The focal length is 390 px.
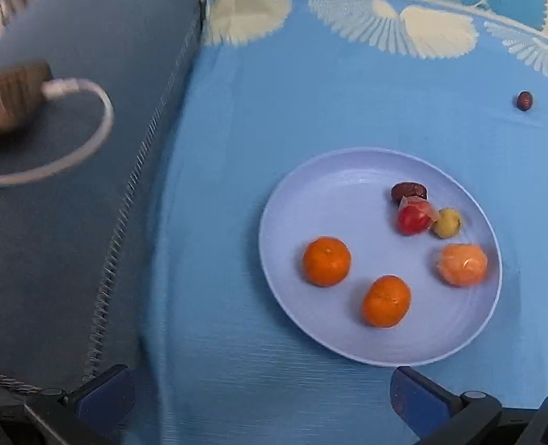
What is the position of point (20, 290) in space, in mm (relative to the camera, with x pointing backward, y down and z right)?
(-177, 33, -136)

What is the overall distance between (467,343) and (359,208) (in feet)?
0.476

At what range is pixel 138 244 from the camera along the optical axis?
29.4cm

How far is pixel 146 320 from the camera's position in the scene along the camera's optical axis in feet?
0.872

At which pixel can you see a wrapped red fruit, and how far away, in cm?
(414, 218), 30.9 cm

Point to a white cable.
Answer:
(109,113)

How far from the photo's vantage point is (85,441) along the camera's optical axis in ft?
0.214

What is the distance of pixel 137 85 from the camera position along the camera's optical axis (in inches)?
12.83

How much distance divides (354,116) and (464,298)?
22.7 cm

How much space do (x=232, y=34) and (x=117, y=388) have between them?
524mm

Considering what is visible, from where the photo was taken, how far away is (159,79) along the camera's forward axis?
0.372m

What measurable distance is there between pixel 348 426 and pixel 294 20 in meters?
0.534

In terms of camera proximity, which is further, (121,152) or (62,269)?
(121,152)

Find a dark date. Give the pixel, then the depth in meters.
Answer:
(409, 191), 0.325 meters

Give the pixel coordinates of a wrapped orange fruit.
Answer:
(462, 264)

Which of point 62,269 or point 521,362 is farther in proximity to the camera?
point 521,362

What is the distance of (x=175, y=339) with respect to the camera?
266mm

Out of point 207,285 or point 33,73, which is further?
point 207,285

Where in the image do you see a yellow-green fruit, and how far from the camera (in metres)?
(447, 223), 0.307 metres

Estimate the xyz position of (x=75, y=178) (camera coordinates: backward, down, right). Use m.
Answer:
(-0.229, -0.032, -0.127)

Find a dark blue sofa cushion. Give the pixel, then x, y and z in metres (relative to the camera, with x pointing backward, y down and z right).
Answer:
(13, 239), at (-0.182, 0.005, -0.143)

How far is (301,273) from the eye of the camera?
11.65 inches

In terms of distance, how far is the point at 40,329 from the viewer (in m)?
0.183
